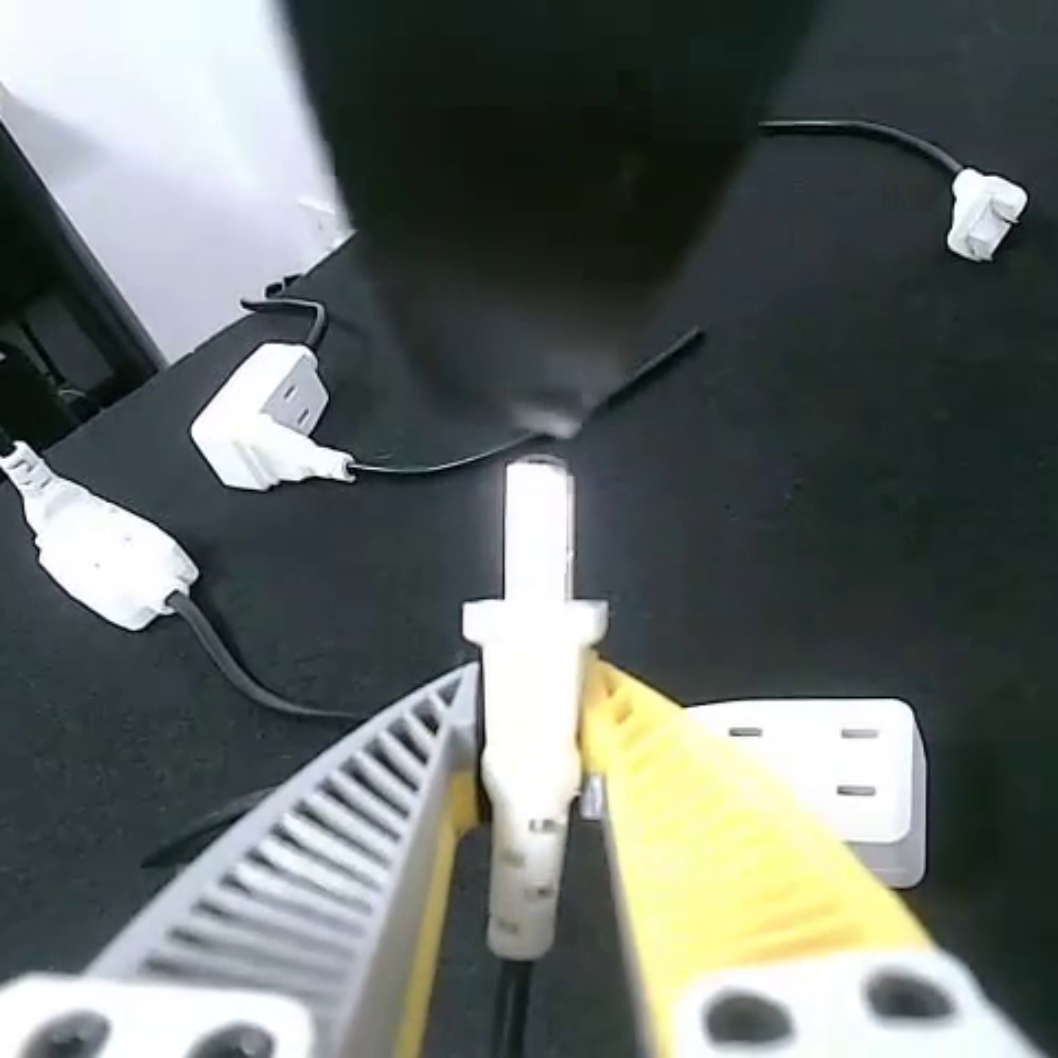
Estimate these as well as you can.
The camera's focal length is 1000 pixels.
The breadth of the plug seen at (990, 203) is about 1.7 centimetres.
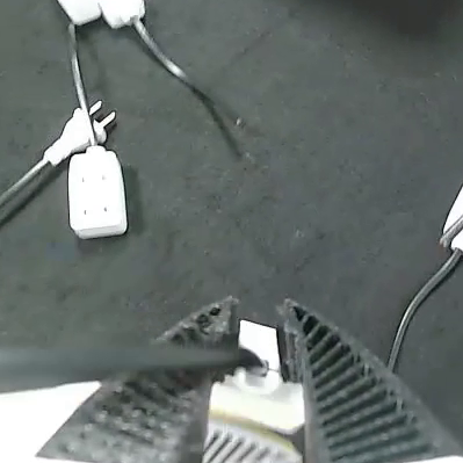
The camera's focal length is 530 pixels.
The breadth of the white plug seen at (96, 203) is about 3.2 centimetres.
